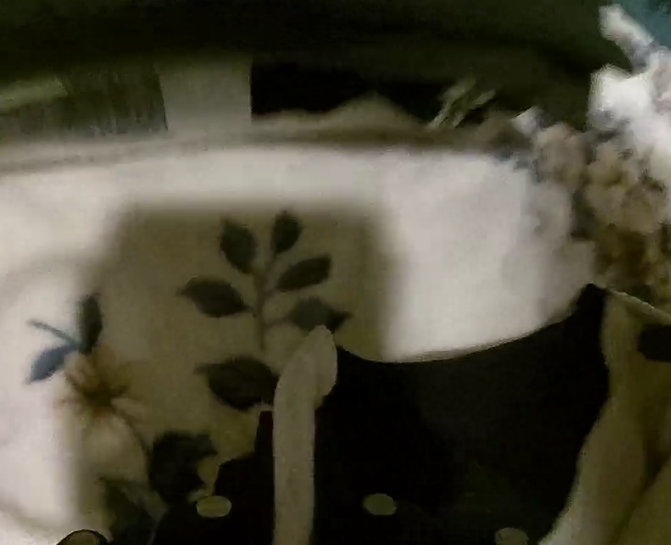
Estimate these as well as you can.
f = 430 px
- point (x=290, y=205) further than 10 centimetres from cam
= Yes
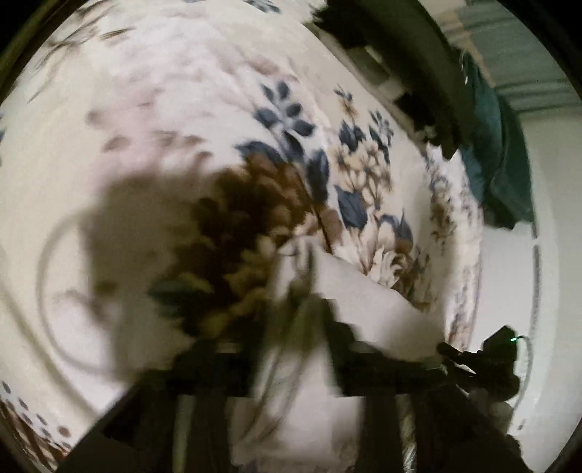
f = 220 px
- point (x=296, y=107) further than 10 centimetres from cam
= Yes
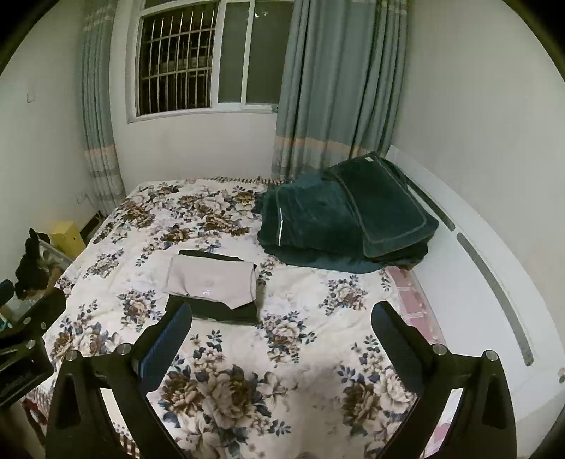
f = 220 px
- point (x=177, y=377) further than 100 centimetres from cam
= No
